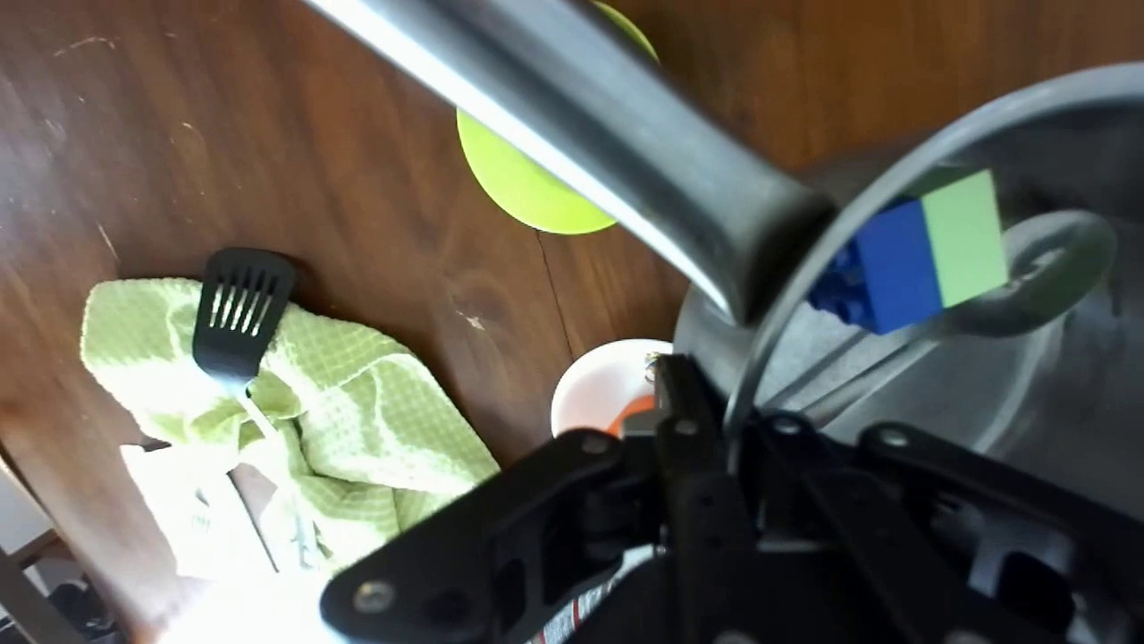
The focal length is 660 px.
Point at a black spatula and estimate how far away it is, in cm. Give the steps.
Position in the image: (240, 314)
Opposite edges: (215, 379), (258, 250)
Apparent size = √((258 − 215)² + (379 − 250)²) = 136 px
Physical size ≈ 10.7 cm
Depth = focal length × physical size ÷ apparent size = 660 × 10.7 ÷ 136 = 51.9 cm
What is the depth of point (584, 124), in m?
0.116
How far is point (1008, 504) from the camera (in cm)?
10.2
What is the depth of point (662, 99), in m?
0.118
